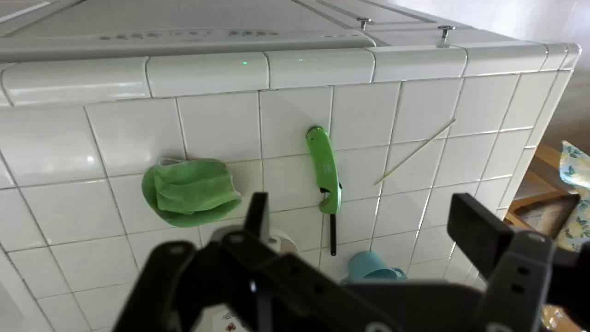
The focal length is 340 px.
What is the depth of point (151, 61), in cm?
42.0
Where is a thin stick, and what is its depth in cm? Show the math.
Position in the image: (453, 120)
Edges: (374, 184), (455, 119)
Span in pixels = sqrt((455 - 374)**2 + (184 - 119)**2) = 104 px
Real span ~ 17.9 cm
Distance = focal length * real span / span in pixels = 340 * 17.9 / 104 = 58.5 cm
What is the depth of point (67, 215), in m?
0.497
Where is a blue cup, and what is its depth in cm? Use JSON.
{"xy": [367, 268], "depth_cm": 68.0}
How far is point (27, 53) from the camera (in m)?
0.402
